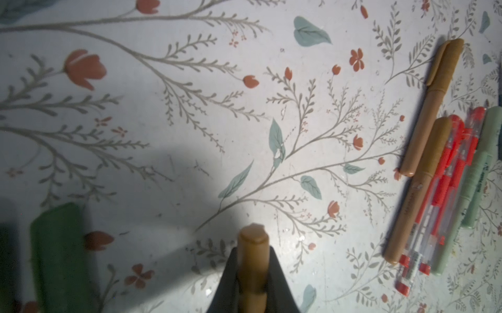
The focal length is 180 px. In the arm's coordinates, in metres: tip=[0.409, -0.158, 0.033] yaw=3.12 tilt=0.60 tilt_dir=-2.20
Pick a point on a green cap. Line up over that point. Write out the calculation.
Green cap: at (55, 252)
Going straight down, the gripper lands at: (243, 245)
Gap right in the picture: about -0.081 m
Gap up in the picture: about 0.015 m (measured parallel to the ground, though from here the point appears below the landing spot)
Picture right, in the arm's axes = (cos(yaw), sin(yaw)) = (cos(3.12), sin(3.12)) = (-1.000, 0.022)
Picture up, in the arm's axes = (-sin(yaw), cos(yaw)) = (-0.022, -1.000)
Move = gap right * picture right + gap up * picture up = -0.081 * (-1.000, 0.022) + 0.015 * (-0.022, -1.000) = (0.081, -0.017) m
Target = tip + move = (0.409, -0.158) + (0.081, -0.017) = (0.490, -0.175) m
Length of the move = sqrt(0.081^2 + (-0.017)^2) = 0.083 m
Lined up before moving (within 0.02 m)? 0.083 >= 0.02, so no
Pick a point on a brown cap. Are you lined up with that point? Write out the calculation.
Brown cap: at (252, 238)
Going straight down, the gripper lands at: (243, 245)
Gap right in the picture: about -0.008 m (measured parallel to the ground, though from here the point appears right of the landing spot)
Gap up in the picture: about 0.020 m
Picture right, in the arm's axes = (cos(yaw), sin(yaw)) = (cos(3.12), sin(3.12)) = (-1.000, 0.022)
Picture up, in the arm's axes = (-sin(yaw), cos(yaw)) = (-0.022, -1.000)
Move = gap right * picture right + gap up * picture up = -0.008 * (-1.000, 0.022) + 0.020 * (-0.022, -1.000) = (0.008, -0.020) m
Target = tip + move = (0.409, -0.158) + (0.008, -0.020) = (0.417, -0.178) m
Length of the move = sqrt(0.008^2 + (-0.020)^2) = 0.022 m
Lined up (within 0.02 m)? 0.022 >= 0.02, so no
